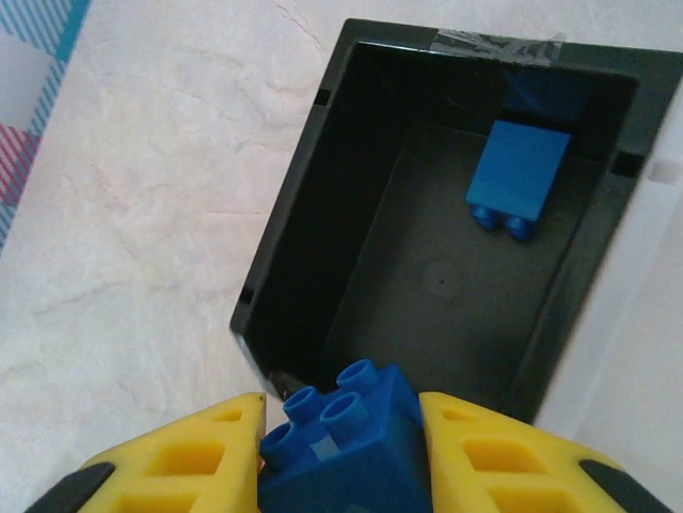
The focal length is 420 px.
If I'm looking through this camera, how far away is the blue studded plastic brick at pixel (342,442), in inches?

3 inches

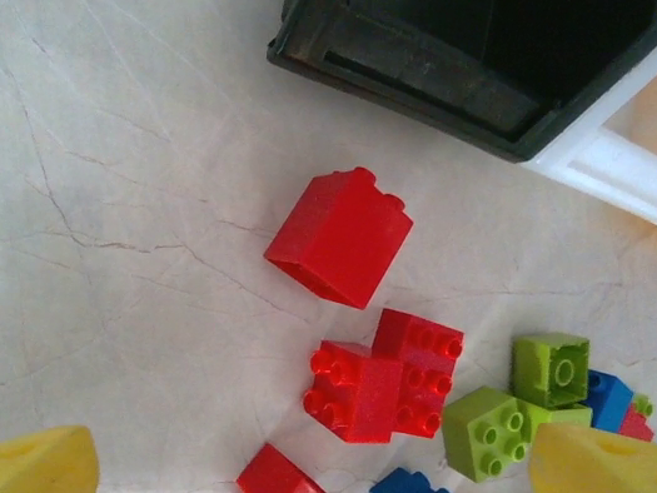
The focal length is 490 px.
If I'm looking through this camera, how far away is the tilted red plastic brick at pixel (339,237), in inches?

7 inches

